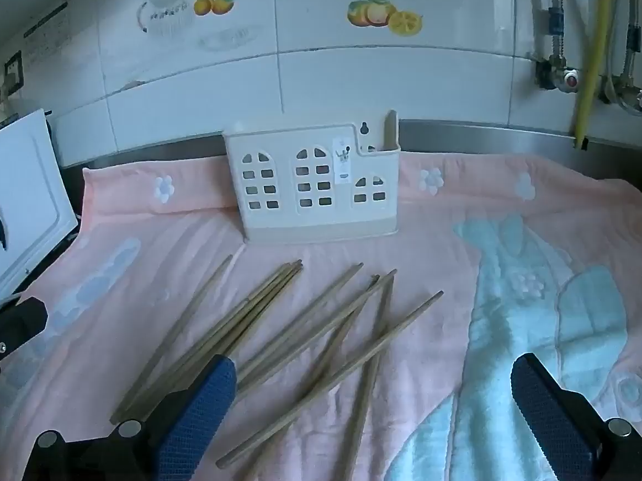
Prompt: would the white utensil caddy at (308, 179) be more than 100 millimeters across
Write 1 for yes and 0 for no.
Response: 1

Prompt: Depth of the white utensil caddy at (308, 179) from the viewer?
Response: 36.0 centimeters.

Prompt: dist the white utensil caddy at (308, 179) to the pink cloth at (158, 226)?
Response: 28.1 centimeters.

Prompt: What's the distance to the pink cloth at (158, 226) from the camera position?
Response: 45.3 centimeters.

